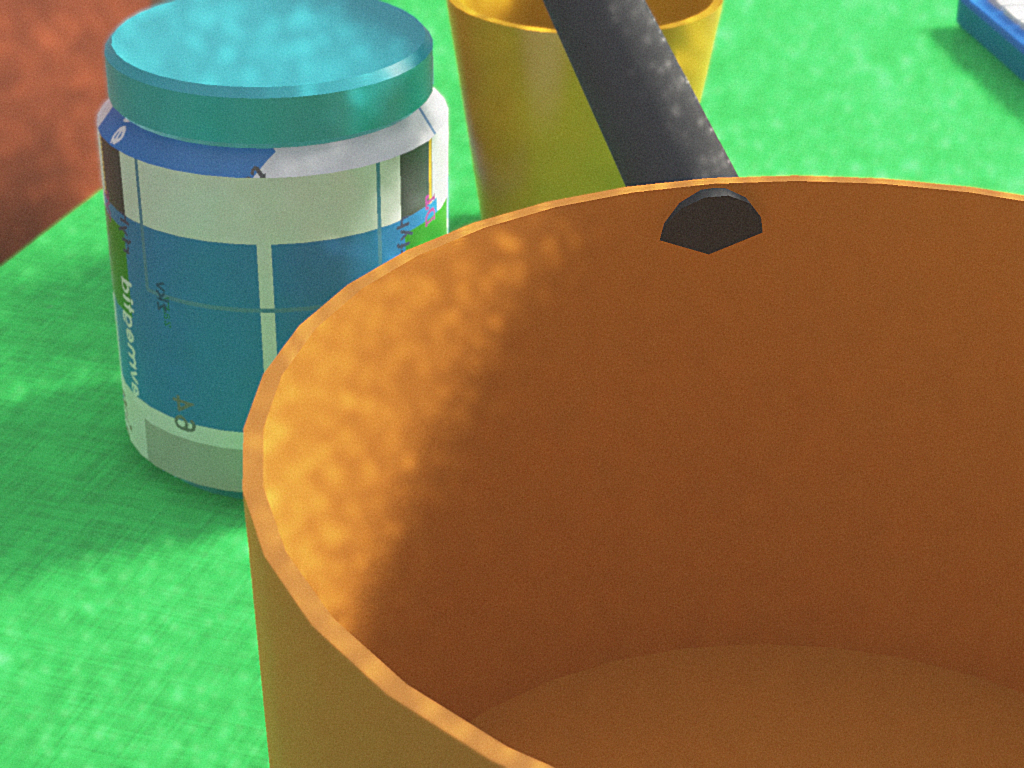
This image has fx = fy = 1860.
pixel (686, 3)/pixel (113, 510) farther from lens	Pixel (686, 3).
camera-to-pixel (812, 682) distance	40.8 centimeters.
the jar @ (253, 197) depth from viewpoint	43.0 centimeters.
